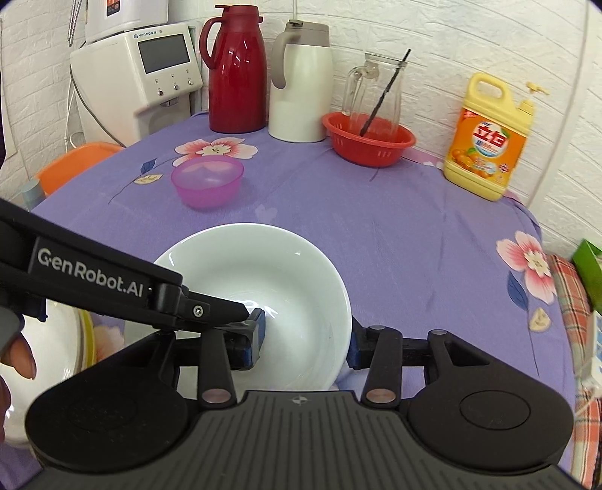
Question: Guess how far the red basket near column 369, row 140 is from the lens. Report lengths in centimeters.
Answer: 44.3 cm

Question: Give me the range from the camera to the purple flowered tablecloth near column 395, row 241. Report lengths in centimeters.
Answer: 34.9 cm

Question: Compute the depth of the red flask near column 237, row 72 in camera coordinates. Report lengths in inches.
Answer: 19.8 in

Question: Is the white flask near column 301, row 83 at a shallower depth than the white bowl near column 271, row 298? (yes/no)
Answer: no

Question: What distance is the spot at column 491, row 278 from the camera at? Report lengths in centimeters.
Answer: 30.9 cm

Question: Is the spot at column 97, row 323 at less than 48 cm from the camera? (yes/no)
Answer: yes

